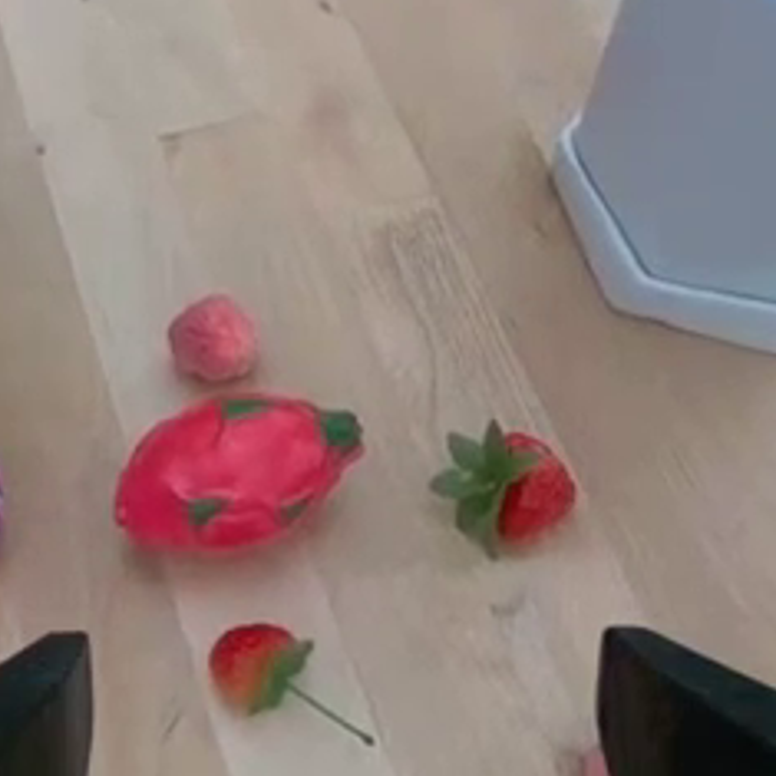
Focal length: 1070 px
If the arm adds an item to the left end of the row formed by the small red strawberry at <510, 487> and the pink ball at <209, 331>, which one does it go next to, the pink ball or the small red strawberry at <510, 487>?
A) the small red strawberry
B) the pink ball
B
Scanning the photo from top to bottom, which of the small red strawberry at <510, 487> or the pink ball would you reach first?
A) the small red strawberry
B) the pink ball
B
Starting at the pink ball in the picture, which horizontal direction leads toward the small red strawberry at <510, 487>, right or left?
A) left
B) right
B
